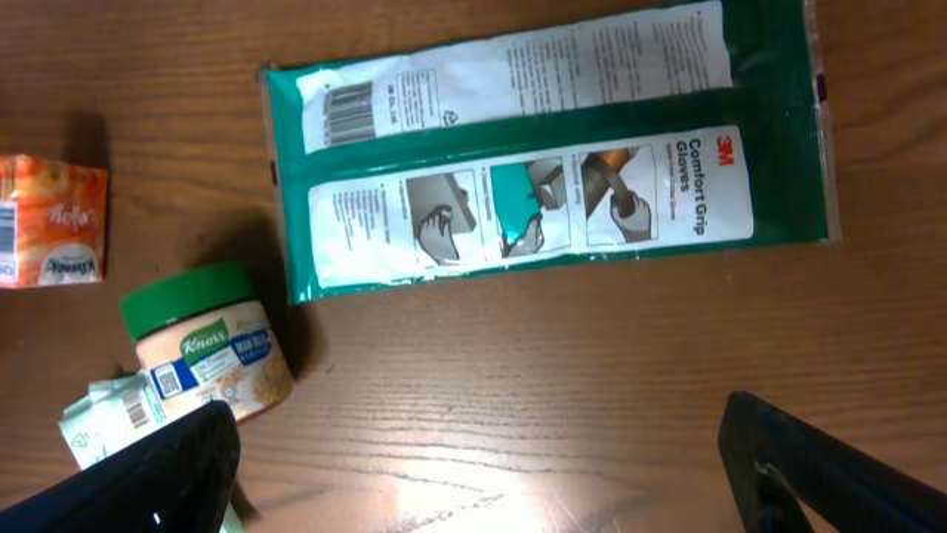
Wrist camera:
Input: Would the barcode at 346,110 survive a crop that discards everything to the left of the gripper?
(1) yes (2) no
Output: 2
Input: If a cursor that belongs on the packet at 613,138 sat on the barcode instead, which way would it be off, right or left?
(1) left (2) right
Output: 1
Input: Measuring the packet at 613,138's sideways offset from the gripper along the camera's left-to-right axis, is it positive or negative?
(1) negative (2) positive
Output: 2
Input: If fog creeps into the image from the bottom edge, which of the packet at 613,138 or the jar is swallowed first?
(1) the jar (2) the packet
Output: 1
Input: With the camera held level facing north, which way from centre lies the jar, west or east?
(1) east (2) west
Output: 2
